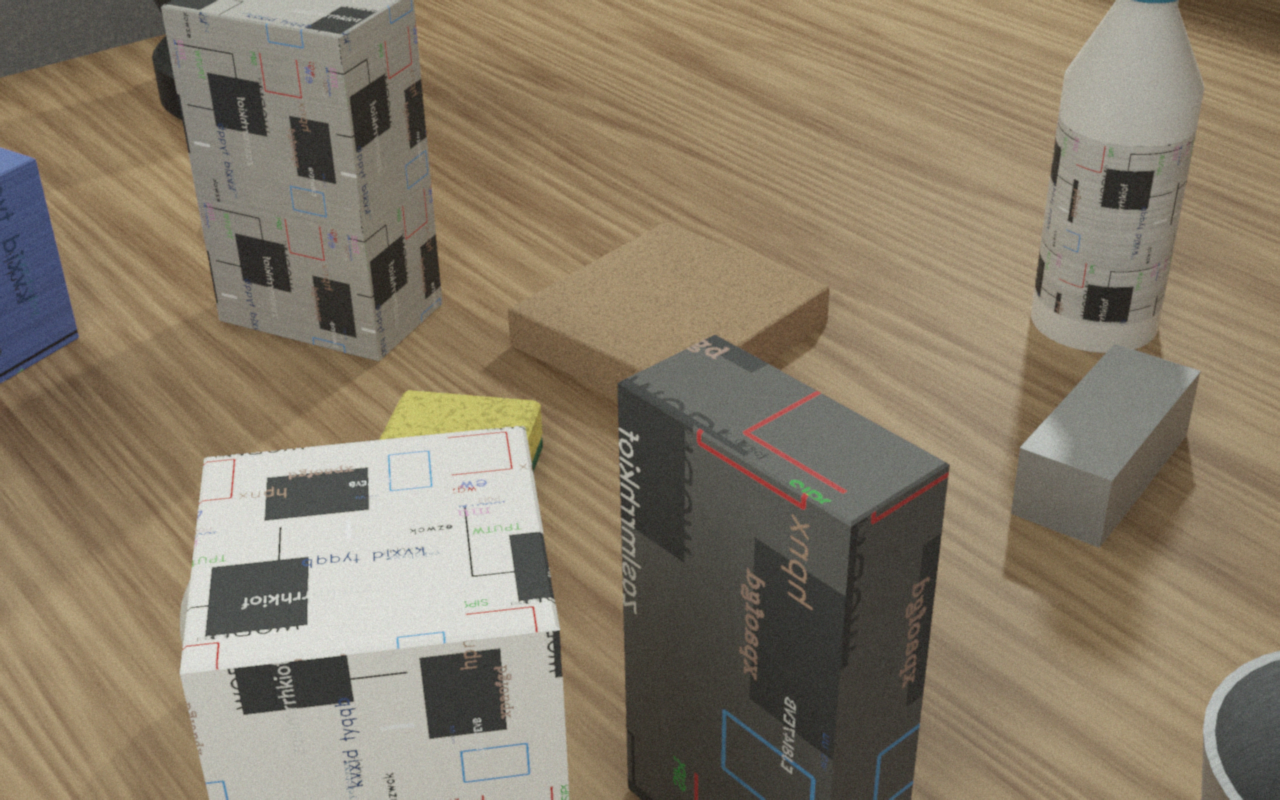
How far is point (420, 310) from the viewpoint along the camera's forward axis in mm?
797

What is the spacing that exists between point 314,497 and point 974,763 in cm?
29.8

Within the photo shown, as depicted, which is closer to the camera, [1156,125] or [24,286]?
[1156,125]

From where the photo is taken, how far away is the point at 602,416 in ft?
2.40

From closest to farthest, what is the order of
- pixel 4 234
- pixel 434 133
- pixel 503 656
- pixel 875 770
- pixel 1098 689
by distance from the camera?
pixel 503 656
pixel 875 770
pixel 1098 689
pixel 4 234
pixel 434 133

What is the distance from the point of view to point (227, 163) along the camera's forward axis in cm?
74.7

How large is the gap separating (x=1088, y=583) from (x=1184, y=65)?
0.776 feet

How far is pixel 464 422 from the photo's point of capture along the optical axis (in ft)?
2.25

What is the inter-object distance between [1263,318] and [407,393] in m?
0.42

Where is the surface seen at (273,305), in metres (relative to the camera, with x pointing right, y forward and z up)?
(-0.177, 0.783, 0.046)

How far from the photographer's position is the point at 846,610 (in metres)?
0.42

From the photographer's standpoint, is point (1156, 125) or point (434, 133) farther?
point (434, 133)

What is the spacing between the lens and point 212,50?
2.346ft

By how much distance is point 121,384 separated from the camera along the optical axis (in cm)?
76.0

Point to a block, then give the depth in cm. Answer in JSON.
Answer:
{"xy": [1104, 444], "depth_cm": 65.1}

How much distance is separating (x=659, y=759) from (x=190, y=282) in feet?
1.43

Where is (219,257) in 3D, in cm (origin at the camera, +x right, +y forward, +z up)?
(-20.3, 78.2, 6.9)

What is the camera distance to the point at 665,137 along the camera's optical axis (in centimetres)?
97.8
